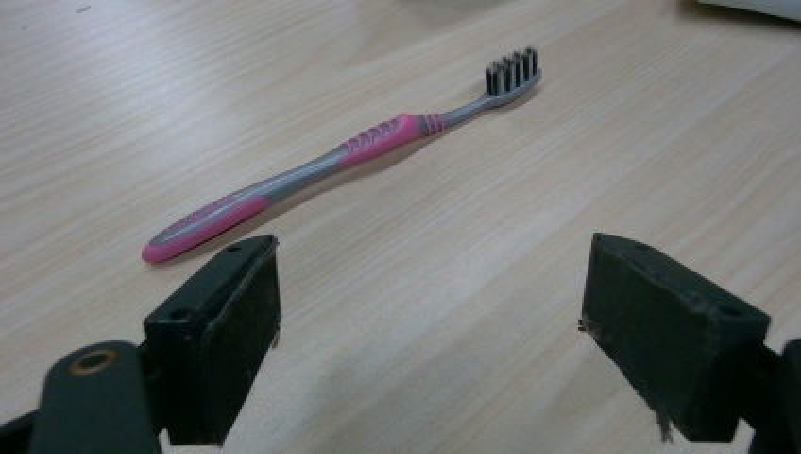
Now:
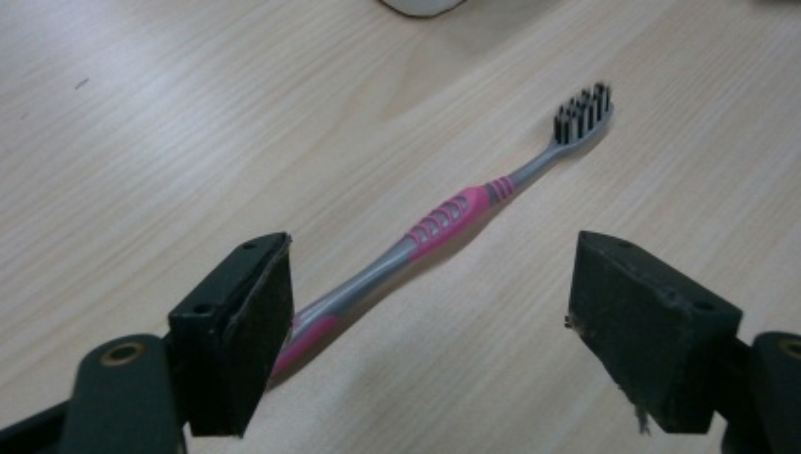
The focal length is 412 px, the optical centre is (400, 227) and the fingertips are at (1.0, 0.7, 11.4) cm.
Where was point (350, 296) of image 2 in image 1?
[284, 184]
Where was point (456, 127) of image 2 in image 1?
[407, 77]
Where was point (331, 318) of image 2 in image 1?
[265, 199]
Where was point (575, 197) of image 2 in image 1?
[496, 139]
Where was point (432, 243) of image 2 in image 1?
[362, 152]
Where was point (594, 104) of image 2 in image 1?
[520, 62]
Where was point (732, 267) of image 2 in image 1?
[614, 204]
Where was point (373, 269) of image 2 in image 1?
[307, 166]
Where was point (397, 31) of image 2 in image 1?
[374, 2]
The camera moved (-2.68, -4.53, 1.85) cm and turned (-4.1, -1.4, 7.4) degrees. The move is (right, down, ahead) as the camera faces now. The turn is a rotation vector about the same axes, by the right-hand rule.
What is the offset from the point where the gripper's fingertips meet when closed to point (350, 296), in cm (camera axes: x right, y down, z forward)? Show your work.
In image 1: (284, 184)
Lens distortion: small
Without the rotation = (284, 184) rotated by (4.1, 1.4, -7.4) degrees = (287, 169)
Parallax in y = 169 - 296 = -127 px
Pixels from centre = 169 - 227 = -58 px
Depth = (focal length * move down - pixels from centre * move ahead) / parallax = (412 * (-4.53) - (-58) * 1.85) / (-127) = (-1866.36 - (-107.3)) / (-127) = -1759.06 / (-127) = 13.9 cm
Right of the camera = (x - centre x) * depth / focal length = (350 - 400) * 13.9 / 412 = -1.7 cm
Down from the camera = (y - centre y) * depth / focal length = (296 - 227) * 13.9 / 412 = 2.3 cm
From the fingertips = (right, down, depth) - fingertips = (-1.7, 2.3, 13.9) - (1.0, 0.7, 11.4) = (-2.7, 1.6, 2.5) cm
Between the fingers? no
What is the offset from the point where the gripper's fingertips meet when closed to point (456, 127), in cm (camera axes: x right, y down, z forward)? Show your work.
In image 1: (407, 77)
Lens distortion: small
Without the rotation = (407, 77) rotated by (4.1, 1.4, -7.4) degrees = (396, 42)
Parallax in y = 42 - 127 = -85 px
Pixels from centre = 42 - 227 = -185 px
Depth = (focal length * move down - pixels from centre * move ahead) / parallax = (412 * (-4.53) - (-185) * 1.85) / (-85) = (-1866.36 - (-342.25)) / (-85) = -1524.11 / (-85) = 17.9 cm
Right of the camera = (x - centre x) * depth / focal length = (456 - 400) * 17.9 / 412 = 2.4 cm
Down from the camera = (y - centre y) * depth / focal length = (127 - 227) * 17.9 / 412 = -4.3 cm
From the fingertips = (right, down, depth) - fingertips = (2.4, -4.3, 17.9) - (1.0, 0.7, 11.4) = (1.4, -5.0, 6.5) cm
Between the fingers? no
